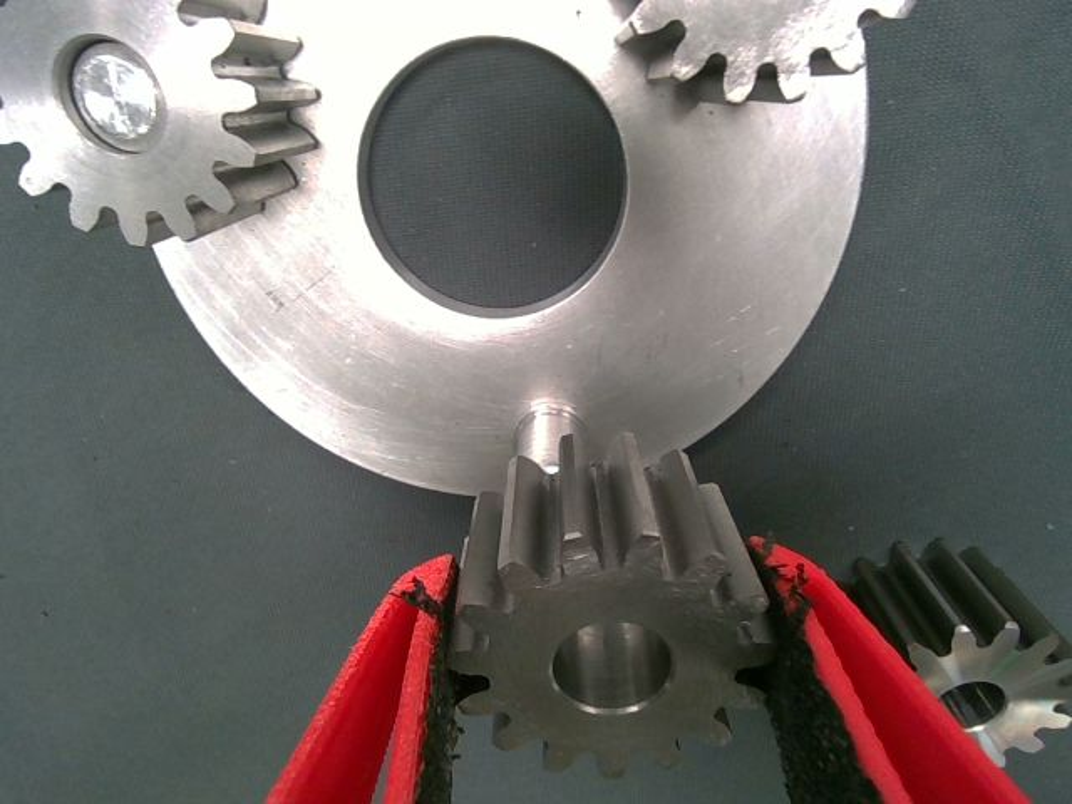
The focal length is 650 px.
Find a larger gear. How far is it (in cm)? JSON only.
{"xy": [612, 598], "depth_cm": 7.5}
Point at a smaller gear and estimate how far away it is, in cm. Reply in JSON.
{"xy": [779, 34], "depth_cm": 8.3}
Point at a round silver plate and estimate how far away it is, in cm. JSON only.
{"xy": [414, 384], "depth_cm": 13.8}
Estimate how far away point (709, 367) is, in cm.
13.4
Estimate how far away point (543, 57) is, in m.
0.115
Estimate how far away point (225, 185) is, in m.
0.095
